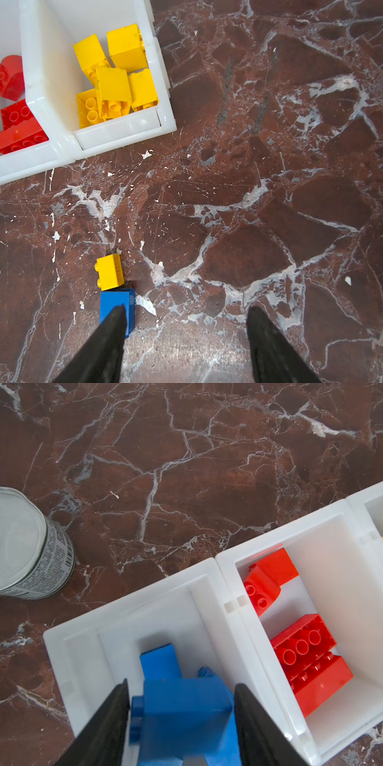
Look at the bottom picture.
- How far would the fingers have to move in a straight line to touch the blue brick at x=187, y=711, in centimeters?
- 1.1 centimeters
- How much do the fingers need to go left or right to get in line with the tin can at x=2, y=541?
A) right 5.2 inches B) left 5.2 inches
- B
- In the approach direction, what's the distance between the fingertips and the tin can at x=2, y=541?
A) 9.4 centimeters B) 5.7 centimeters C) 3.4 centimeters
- A
